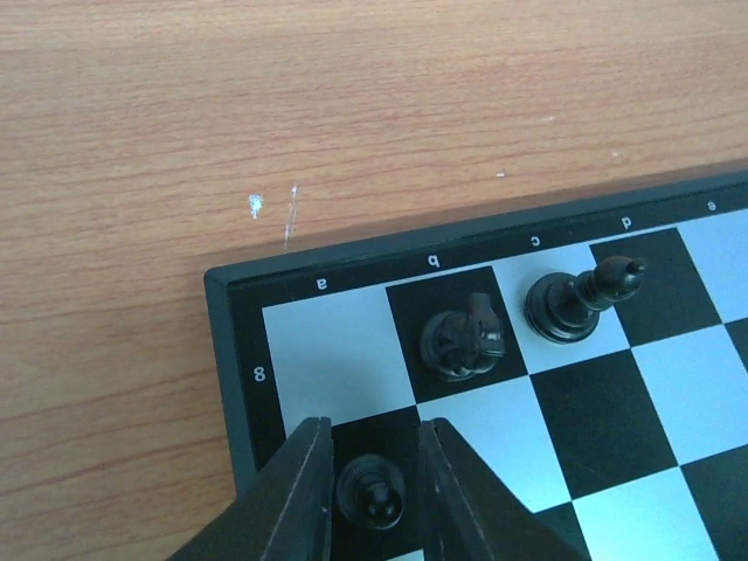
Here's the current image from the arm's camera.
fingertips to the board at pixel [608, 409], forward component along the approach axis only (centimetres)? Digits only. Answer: 2.4
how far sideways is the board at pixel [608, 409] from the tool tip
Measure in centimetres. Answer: right: 6.1
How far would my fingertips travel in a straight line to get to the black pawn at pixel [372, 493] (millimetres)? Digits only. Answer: 12
